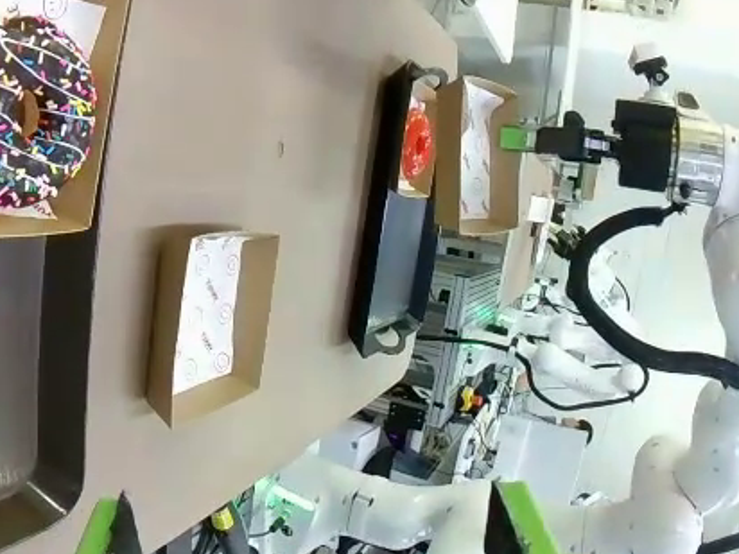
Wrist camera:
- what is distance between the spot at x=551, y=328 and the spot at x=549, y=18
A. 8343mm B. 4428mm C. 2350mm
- C. 2350mm
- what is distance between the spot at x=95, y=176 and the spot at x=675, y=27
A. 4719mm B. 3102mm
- A. 4719mm
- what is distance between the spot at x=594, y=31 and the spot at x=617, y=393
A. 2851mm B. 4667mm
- A. 2851mm
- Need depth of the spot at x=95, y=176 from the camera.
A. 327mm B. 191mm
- A. 327mm
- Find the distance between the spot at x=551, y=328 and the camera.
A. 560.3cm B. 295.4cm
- B. 295.4cm
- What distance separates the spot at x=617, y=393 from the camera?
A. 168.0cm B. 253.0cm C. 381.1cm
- B. 253.0cm
